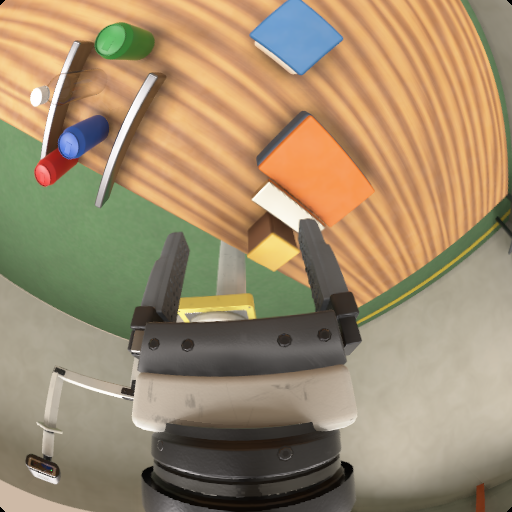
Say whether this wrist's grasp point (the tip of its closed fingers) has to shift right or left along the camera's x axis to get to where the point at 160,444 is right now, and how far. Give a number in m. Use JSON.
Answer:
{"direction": "left", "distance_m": 0.016}

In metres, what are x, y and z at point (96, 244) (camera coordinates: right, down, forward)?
(-1.429, -0.103, 1.568)

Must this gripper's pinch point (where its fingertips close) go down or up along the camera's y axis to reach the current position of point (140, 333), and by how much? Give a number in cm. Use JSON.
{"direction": "down", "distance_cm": 4.5}

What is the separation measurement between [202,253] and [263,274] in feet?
1.931

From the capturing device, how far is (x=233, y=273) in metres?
0.675

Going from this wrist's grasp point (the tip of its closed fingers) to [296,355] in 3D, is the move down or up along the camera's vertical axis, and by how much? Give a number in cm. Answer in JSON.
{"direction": "down", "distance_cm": 4.3}

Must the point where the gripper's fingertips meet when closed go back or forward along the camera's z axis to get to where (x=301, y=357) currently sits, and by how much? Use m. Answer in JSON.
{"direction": "back", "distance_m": 0.070}

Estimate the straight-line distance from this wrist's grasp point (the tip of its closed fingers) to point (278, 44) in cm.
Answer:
31.2

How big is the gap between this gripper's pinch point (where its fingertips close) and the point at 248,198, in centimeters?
39.7

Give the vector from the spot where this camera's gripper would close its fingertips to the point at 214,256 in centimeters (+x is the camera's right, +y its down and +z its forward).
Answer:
(-33.4, 1.7, 163.2)

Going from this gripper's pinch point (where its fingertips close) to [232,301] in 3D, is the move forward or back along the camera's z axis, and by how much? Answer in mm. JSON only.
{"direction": "forward", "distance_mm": 285}

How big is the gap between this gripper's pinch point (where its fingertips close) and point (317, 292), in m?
0.060

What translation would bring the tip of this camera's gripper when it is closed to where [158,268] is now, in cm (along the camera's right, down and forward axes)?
(-4.1, 1.9, -2.6)

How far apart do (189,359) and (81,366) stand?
3.981 meters

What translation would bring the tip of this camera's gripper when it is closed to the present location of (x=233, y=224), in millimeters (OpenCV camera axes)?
(-50, -70, 432)

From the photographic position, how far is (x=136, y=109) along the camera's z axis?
283mm

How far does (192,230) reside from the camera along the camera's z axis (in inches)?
60.99

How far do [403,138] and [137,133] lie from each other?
0.609m

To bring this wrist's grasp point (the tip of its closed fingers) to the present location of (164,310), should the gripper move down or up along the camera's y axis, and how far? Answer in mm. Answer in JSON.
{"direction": "down", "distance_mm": 37}

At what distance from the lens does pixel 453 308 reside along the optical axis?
1.990m
